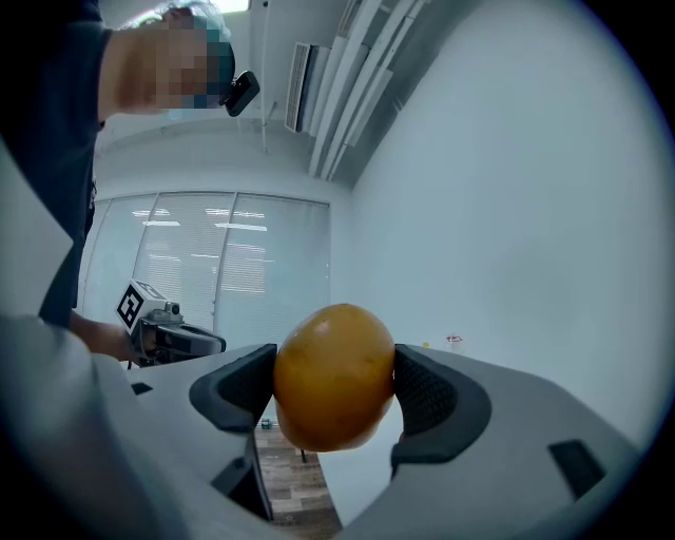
how far away is the surface at (374, 371) from the camera in this shot
Use m. Leave out the unit. 0.06
please estimate depth for the surface at (211, 251)
Use m. Leave out the unit. 1.44
At which pixel can you see the round food, and how far away, in m? (334, 374), 0.06 m
